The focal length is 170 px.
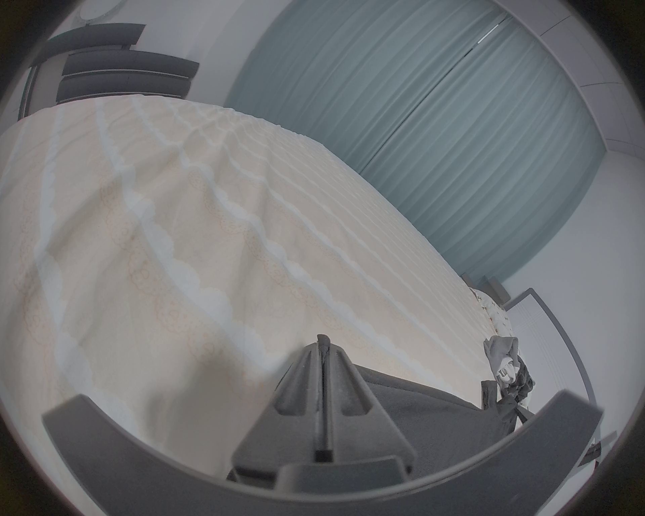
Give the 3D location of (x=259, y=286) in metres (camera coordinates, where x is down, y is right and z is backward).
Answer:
(0.020, -0.044, -0.120)

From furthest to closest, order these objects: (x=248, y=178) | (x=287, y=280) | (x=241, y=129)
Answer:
1. (x=241, y=129)
2. (x=248, y=178)
3. (x=287, y=280)

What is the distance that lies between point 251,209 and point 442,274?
73.2cm

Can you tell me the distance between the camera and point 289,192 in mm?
245

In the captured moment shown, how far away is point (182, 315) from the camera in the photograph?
75mm

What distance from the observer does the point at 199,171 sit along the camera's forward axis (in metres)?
0.144

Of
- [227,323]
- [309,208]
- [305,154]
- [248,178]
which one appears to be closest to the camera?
[227,323]

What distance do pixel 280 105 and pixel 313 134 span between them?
49.7cm

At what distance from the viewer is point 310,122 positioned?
4.235ft

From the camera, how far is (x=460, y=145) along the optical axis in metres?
0.979

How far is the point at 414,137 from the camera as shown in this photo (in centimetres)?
108.6

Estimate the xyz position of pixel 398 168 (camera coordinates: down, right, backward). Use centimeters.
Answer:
(-71.7, 61.0, -122.7)

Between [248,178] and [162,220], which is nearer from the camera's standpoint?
[162,220]

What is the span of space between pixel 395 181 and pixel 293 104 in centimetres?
116.2

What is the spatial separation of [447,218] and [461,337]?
1297 millimetres

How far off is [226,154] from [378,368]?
0.316 m

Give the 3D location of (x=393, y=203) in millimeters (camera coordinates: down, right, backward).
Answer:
(-454, 599, -1354)

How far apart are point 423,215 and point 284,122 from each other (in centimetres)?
151.2

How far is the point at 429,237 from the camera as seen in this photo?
1367mm

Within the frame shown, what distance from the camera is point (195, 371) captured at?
0.207 feet

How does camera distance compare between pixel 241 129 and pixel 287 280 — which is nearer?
pixel 287 280

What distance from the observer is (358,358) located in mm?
131

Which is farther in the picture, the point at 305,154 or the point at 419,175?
the point at 419,175
